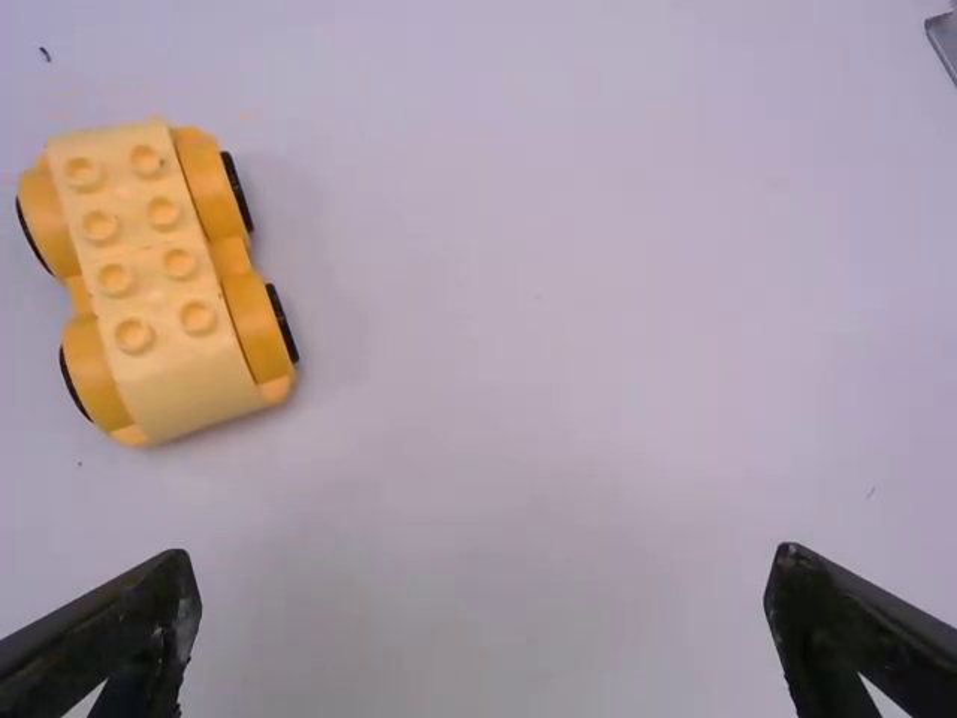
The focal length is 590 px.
Prompt: How far does the TCP still need to travel forward to reach the level of the pale yellow block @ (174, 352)? In cm, please. Digits only.
Response: 6.9

Prompt: For alignment with the pale yellow block, is a left correction of the hand required? Return a boolean.
Response: True

